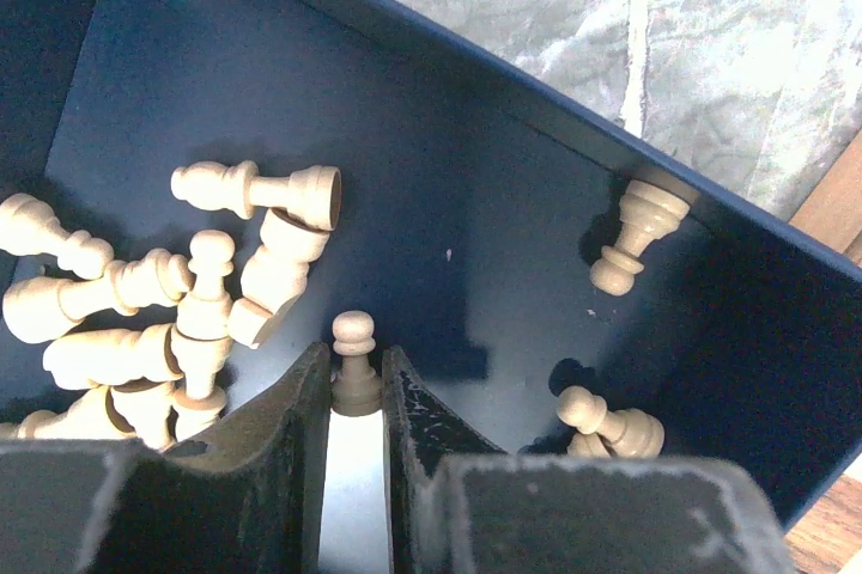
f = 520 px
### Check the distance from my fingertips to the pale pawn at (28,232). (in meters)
~0.093 m

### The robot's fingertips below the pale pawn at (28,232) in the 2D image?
yes

